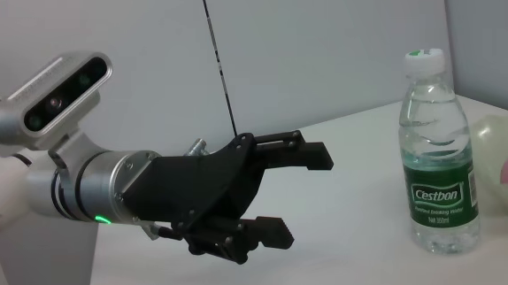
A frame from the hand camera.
Is the bottle at pixel (442, 171) less wide than 3 cm?
=> no
Keeping the camera still, which direction would the bottle at pixel (442, 171) have to move to be centred left-to-right in the image? Answer left or right.
=> left
